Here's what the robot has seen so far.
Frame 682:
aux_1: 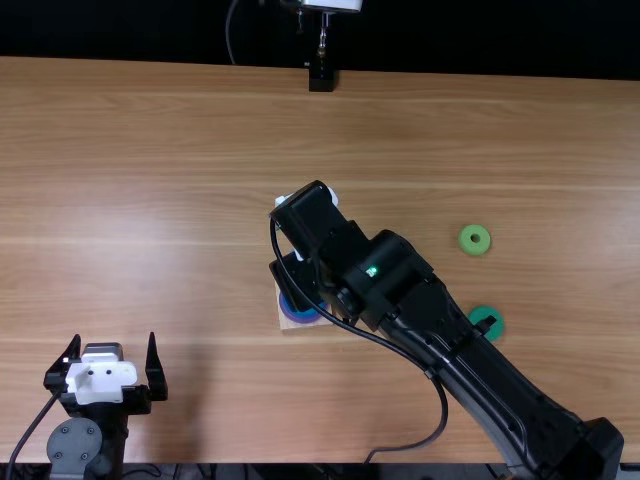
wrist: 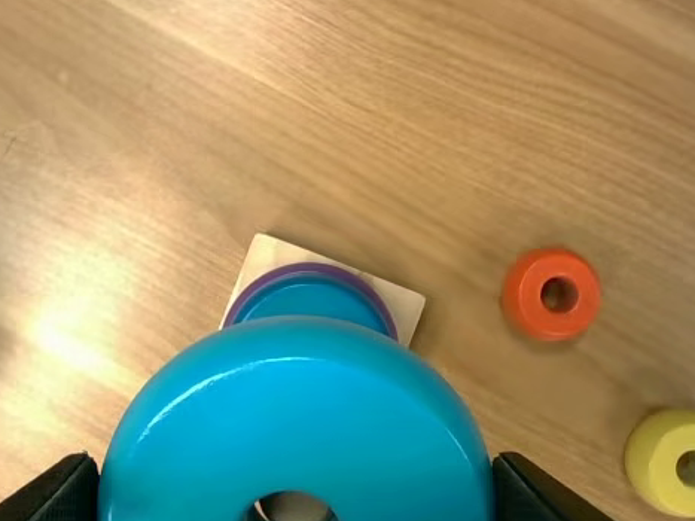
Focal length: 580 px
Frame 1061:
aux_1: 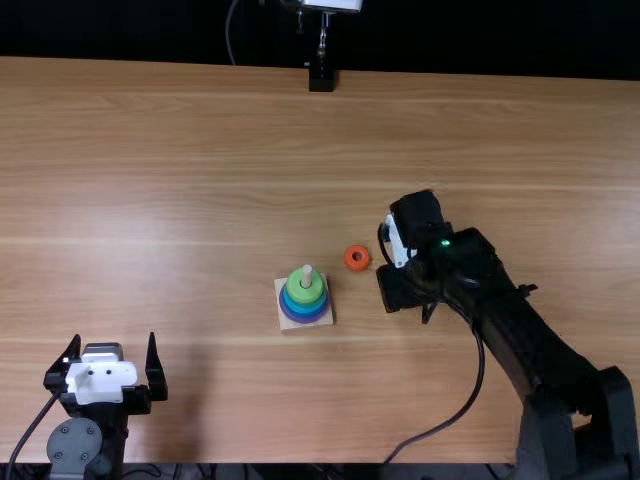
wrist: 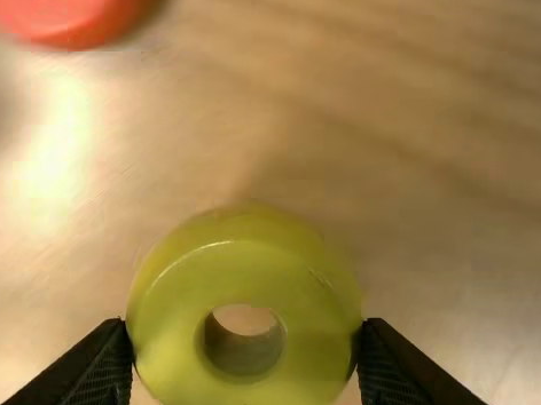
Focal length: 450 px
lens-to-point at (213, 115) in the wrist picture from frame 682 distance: 27.9 cm.
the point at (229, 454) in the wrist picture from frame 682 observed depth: 8.1 cm.
